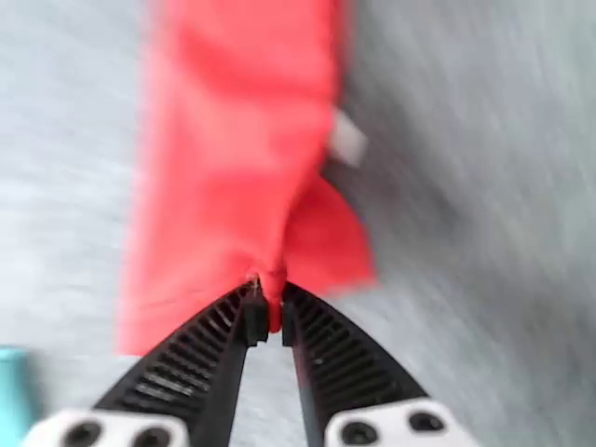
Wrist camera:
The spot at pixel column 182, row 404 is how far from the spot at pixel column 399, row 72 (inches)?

6.2

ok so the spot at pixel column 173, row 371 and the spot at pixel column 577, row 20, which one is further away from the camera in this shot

spot at pixel column 577, row 20

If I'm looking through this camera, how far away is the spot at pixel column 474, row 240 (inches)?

6.8

